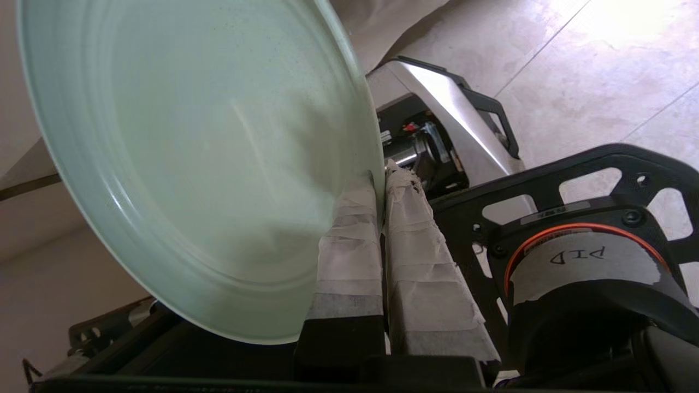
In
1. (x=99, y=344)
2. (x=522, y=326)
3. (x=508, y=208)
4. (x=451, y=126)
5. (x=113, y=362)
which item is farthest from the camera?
(x=451, y=126)

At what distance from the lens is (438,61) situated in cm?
105.6

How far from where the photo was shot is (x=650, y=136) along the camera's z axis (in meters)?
0.956

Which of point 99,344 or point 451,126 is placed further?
point 451,126

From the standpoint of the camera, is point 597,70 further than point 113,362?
Yes

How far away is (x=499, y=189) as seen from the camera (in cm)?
24.6

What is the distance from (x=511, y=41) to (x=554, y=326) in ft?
3.298

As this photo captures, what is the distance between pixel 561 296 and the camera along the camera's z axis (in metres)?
0.172

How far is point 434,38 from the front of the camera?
103.5 centimetres

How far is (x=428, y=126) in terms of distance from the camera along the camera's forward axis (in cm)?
90.9

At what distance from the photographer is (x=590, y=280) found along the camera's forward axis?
0.171 meters

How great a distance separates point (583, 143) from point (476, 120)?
405mm

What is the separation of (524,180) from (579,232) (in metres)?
0.048

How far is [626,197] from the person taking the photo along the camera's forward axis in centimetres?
21.8

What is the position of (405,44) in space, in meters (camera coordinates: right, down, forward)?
(0.162, -0.464, 1.065)

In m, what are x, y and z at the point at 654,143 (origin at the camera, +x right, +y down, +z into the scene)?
(0.828, -0.148, 0.954)

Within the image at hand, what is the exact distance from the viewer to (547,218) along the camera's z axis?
9.06 inches

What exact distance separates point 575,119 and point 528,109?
12.9 cm

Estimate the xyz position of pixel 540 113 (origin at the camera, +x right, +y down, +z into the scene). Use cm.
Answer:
(55.0, -24.4, 102.2)

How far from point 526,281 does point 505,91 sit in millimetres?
968

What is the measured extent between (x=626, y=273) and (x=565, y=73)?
986 mm

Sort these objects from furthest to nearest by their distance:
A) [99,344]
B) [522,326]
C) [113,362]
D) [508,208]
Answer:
[99,344] > [113,362] > [508,208] > [522,326]

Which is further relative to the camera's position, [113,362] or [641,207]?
[113,362]
